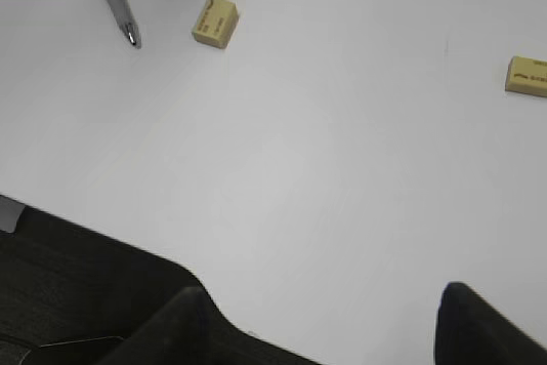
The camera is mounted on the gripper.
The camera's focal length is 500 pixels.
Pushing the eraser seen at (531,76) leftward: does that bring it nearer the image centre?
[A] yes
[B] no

[A]

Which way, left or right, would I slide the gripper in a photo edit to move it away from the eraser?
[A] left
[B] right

[A]

